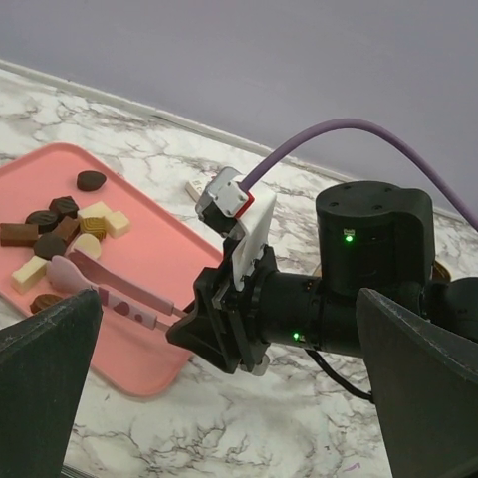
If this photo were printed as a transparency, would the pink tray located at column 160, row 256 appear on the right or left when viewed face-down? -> right
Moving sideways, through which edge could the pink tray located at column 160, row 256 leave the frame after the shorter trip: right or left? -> left
